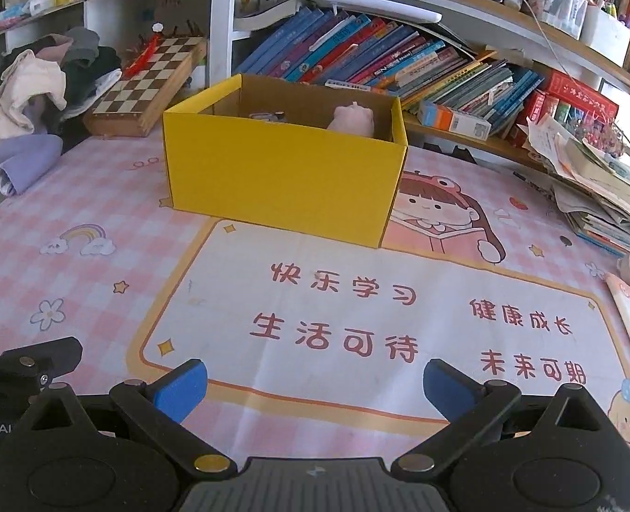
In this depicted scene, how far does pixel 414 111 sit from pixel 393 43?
154 mm

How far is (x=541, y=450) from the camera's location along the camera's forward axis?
0.050m

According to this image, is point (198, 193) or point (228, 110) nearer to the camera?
point (198, 193)

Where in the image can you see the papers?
[613, 178]

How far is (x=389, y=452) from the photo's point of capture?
0.203 m

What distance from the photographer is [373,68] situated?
0.631 m

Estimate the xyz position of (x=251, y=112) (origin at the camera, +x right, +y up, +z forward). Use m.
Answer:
(-0.097, 0.223, 0.500)

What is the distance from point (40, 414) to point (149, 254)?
0.284m

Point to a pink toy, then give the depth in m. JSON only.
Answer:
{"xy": [354, 118], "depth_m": 0.428}

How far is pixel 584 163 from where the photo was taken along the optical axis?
1.450 ft

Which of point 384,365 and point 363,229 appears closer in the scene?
point 384,365

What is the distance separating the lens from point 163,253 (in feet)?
1.060

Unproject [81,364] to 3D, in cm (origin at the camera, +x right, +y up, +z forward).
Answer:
(-18.3, -8.2, 21.8)

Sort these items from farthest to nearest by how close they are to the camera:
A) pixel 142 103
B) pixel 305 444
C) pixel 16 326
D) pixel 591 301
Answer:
pixel 142 103 > pixel 591 301 > pixel 16 326 > pixel 305 444

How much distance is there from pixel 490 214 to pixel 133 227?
18.94 inches

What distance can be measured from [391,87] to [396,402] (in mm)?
632

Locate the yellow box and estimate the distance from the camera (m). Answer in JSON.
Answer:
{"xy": [283, 175], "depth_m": 0.328}

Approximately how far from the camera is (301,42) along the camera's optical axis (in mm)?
623

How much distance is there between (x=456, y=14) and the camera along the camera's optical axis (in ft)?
2.045

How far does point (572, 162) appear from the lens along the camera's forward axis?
1.569ft
